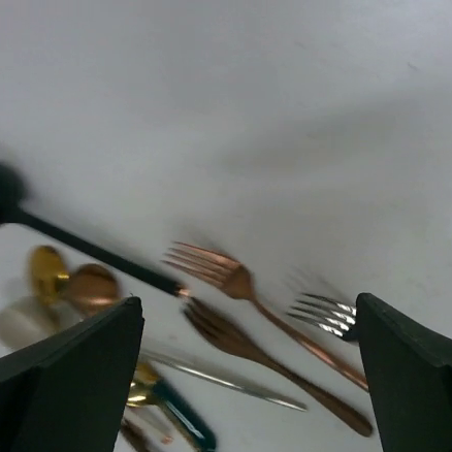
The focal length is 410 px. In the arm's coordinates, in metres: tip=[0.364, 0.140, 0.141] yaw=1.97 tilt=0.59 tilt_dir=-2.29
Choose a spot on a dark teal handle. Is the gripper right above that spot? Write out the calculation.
Dark teal handle: pixel (202, 436)
Spot straight below the gripper: (304, 222)
Error right in the image ≈ -0.084 m
Error up in the image ≈ -0.194 m
Image right, in the arm's axes = (cos(yaw), sin(yaw)) = (cos(1.97), sin(1.97)) = (-0.389, 0.921)
Image up, in the arm's axes = (-sin(yaw), cos(yaw)) = (-0.921, -0.389)
Move = error right × image right + error up × image up = -0.084 × (-0.389, 0.921) + (-0.194) × (-0.921, -0.389) = (0.211, -0.002) m
Goal = tip + move = (0.364, 0.140) + (0.211, -0.002) = (0.575, 0.138) m
Distance to move = √(0.211² + (-0.002)²) = 0.211 m
Lined up (within 0.02 m)? 0.211 ≥ 0.02, so no
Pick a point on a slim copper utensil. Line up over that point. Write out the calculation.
Slim copper utensil: pixel (216, 329)
Spot straight below the gripper: (304, 222)
Error right in the image ≈ -0.062 m
Error up in the image ≈ -0.083 m
Image right, in the arm's axes = (cos(yaw), sin(yaw)) = (cos(1.97), sin(1.97)) = (-0.389, 0.921)
Image up, in the arm's axes = (-sin(yaw), cos(yaw)) = (-0.921, -0.389)
Move = error right × image right + error up × image up = -0.062 × (-0.389, 0.921) + (-0.083) × (-0.921, -0.389) = (0.101, -0.025) m
Goal = tip + move = (0.364, 0.140) + (0.101, -0.025) = (0.465, 0.115) m
Distance to move = √(0.101² + (-0.025)²) = 0.104 m
Lined up to begin with (within 0.02 m)? 0.104 ≥ 0.02, so no
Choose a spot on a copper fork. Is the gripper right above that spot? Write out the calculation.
Copper fork: pixel (212, 267)
Spot straight below the gripper: (304, 222)
Error right in the image ≈ -0.062 m
Error up in the image ≈ -0.036 m
Image right, in the arm's axes = (cos(yaw), sin(yaw)) = (cos(1.97), sin(1.97)) = (-0.389, 0.921)
Image up, in the arm's axes = (-sin(yaw), cos(yaw)) = (-0.921, -0.389)
Move = error right × image right + error up × image up = -0.062 × (-0.389, 0.921) + (-0.036) × (-0.921, -0.389) = (0.057, -0.043) m
Goal = tip + move = (0.364, 0.140) + (0.057, -0.043) = (0.421, 0.097) m
Distance to move = √(0.057² + (-0.043)²) = 0.071 m
Lined up (within 0.02 m)? 0.071 ≥ 0.02, so no
